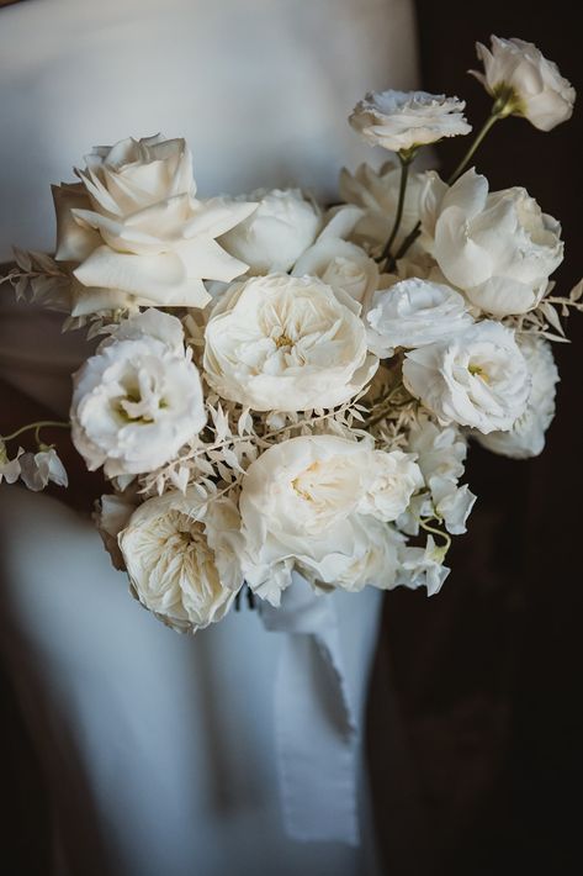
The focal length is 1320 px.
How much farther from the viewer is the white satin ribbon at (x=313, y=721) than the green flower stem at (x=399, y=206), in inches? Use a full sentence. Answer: Relative to the camera, the white satin ribbon at (x=313, y=721) is deeper than the green flower stem at (x=399, y=206) by 6.2 inches.
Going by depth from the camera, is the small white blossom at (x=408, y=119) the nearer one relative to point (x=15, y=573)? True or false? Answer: True
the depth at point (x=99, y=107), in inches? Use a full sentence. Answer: Looking through the camera, point (x=99, y=107) is about 26.6 inches away.
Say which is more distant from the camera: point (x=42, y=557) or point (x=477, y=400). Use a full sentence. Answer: From the camera's viewpoint, the farther of point (x=42, y=557) and point (x=477, y=400) is point (x=42, y=557).
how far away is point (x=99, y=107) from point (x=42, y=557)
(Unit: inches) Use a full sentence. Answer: The estimated distance from point (x=99, y=107) to point (x=42, y=557) is 9.5 inches.
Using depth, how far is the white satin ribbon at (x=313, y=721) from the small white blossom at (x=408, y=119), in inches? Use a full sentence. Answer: The estimated distance from the small white blossom at (x=408, y=119) to the white satin ribbon at (x=313, y=721) is 15.0 inches.
